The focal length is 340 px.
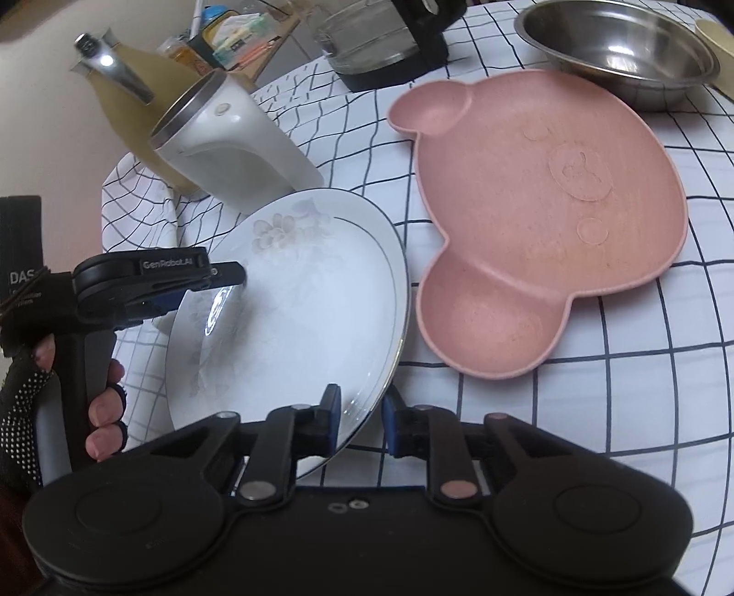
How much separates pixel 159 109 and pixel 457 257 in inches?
14.16

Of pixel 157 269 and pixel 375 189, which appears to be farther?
pixel 375 189

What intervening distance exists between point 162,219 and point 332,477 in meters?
0.392

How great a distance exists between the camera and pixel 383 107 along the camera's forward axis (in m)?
0.295

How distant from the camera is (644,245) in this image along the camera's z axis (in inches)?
5.12

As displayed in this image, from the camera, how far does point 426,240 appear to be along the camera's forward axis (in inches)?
8.38

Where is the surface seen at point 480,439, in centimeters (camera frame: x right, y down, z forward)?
(3.3, 3.4, 8.4)

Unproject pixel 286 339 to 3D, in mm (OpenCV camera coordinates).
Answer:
(-50, 17, 226)

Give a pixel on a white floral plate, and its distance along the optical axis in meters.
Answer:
(298, 312), 0.231 meters

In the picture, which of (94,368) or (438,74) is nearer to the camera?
(94,368)

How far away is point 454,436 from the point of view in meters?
0.079

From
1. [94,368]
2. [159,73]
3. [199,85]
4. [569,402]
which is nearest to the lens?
[569,402]

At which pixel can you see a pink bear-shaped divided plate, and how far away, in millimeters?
(542, 220), 179 millimeters

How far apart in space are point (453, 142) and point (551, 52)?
0.109 m

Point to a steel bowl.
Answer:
[620, 51]

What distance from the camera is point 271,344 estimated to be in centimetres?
23.1

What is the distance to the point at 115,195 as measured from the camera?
0.459 metres

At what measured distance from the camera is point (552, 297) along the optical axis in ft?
0.472

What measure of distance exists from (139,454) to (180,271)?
143 mm

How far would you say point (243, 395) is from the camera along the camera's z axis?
216 mm

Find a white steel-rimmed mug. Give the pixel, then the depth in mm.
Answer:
(230, 138), 212 mm
